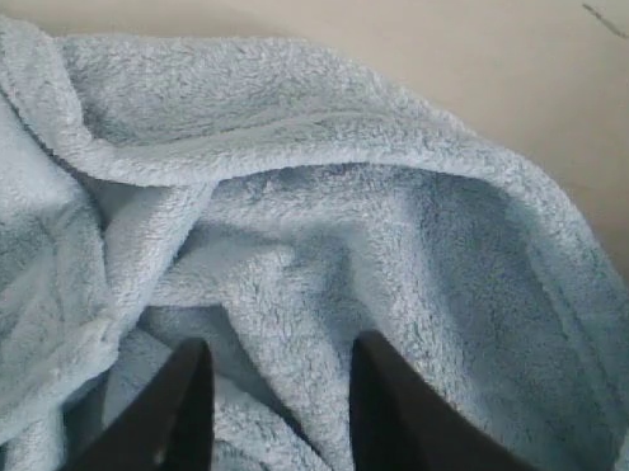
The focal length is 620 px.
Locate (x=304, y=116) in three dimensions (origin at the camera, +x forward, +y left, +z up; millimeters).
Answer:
(231, 4, 44)

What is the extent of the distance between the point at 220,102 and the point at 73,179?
0.241 ft

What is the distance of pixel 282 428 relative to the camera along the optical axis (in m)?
0.232

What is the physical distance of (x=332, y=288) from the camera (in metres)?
0.230

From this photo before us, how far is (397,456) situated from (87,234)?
21.0cm

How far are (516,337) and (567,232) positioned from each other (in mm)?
38

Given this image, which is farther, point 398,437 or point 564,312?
point 564,312

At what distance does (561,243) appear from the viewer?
0.211 metres

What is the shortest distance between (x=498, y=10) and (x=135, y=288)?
171 mm

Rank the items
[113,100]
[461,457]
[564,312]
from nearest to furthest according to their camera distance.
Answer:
[461,457]
[564,312]
[113,100]

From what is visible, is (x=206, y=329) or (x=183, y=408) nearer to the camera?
(x=183, y=408)

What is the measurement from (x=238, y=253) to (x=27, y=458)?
120 millimetres

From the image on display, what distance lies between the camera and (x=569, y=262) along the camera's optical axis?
0.210 metres

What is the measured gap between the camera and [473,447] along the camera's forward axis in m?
0.082

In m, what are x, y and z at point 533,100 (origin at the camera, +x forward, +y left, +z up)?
(0.216, -0.073, 0.046)

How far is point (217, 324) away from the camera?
241 millimetres

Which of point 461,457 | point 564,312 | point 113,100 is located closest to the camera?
point 461,457

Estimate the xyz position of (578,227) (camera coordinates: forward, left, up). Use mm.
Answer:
(210, -85, 3)

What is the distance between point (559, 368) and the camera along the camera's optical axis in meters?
0.211

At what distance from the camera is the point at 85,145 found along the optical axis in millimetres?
249

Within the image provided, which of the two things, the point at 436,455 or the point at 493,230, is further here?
the point at 493,230

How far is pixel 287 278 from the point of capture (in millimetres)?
235

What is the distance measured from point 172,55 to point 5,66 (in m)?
0.078
